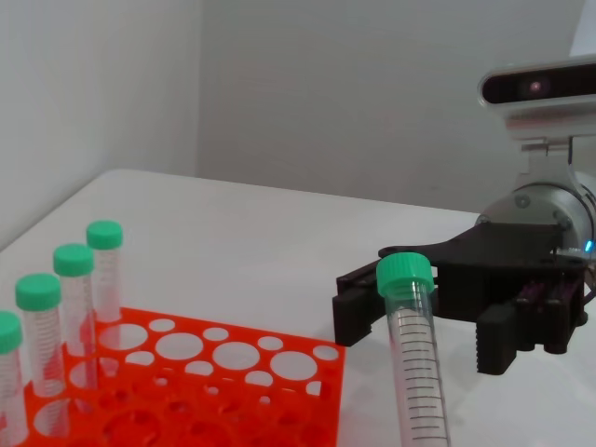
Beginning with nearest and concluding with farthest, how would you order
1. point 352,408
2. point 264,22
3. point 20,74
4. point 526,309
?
1. point 526,309
2. point 352,408
3. point 20,74
4. point 264,22

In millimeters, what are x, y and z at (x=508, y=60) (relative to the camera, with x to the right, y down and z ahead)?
(396, -302, 1046)

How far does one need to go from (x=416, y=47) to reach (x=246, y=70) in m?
0.320

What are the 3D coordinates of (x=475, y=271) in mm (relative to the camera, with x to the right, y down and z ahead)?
(89, 22, 277)

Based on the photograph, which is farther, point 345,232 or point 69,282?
point 345,232

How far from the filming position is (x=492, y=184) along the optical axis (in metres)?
1.138

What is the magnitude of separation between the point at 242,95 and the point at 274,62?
0.291ft

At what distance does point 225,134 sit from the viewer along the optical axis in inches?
45.18

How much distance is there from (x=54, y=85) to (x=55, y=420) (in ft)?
1.458

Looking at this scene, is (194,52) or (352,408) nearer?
(352,408)

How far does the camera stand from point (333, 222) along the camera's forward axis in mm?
706

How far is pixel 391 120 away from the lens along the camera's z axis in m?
1.102

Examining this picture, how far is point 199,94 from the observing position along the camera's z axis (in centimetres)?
111.8

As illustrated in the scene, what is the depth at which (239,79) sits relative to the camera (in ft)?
3.602

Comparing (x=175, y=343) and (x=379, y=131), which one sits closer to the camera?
(x=175, y=343)

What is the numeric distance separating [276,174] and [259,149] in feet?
0.208

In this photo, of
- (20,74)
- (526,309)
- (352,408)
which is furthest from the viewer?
(20,74)

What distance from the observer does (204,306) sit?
0.507 meters

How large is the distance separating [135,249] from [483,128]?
0.762 metres

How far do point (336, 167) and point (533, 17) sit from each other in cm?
44.3

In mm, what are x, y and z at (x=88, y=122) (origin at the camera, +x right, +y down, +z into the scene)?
(-257, -131, 725)

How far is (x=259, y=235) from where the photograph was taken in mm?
651

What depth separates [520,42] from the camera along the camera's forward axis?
1.034 m
